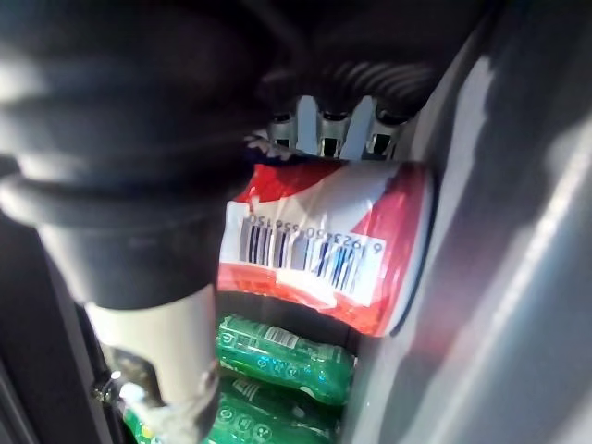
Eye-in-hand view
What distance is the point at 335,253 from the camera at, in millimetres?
95
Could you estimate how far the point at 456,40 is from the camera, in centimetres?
6.0
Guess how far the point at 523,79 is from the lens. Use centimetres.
4.9
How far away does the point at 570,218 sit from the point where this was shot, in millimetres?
36
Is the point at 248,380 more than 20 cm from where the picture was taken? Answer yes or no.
Yes
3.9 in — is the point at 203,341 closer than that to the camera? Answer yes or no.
Yes
